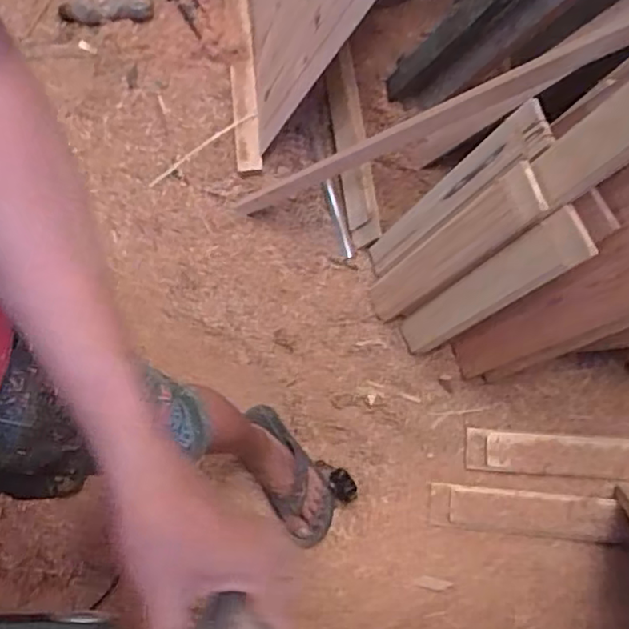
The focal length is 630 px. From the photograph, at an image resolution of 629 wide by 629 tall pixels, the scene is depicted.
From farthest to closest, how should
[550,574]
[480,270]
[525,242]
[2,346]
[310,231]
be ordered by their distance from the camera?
[310,231] > [550,574] > [480,270] > [525,242] > [2,346]

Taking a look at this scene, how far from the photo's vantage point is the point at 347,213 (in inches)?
53.55

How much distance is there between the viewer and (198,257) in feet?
4.51

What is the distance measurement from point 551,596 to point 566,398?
38.0cm

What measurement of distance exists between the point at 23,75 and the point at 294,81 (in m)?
1.05

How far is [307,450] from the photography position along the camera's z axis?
129.4 cm

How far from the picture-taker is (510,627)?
116.3 centimetres

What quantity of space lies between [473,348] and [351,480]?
352 mm

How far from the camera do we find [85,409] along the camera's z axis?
0.32 meters

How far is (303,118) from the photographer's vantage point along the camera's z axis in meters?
1.42

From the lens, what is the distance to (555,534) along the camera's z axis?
1.23 metres

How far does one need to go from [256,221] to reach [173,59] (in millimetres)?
479

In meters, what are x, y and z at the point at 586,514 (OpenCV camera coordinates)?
(0.528, 0.388, 1.230)

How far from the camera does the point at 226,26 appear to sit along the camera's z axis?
5.329ft

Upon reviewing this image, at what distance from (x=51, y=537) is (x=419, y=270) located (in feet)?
2.98

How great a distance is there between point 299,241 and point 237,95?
1.305 feet

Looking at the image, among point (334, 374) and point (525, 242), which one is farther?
point (334, 374)

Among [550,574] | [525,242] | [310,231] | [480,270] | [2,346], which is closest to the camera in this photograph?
[2,346]

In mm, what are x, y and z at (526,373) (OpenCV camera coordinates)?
(434, 120, 1295)

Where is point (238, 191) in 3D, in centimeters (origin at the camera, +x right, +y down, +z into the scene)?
(-16.7, -27.1, 139.8)

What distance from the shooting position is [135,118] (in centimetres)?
151.9

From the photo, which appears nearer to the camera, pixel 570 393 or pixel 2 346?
pixel 2 346

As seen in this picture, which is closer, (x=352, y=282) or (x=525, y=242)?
(x=525, y=242)
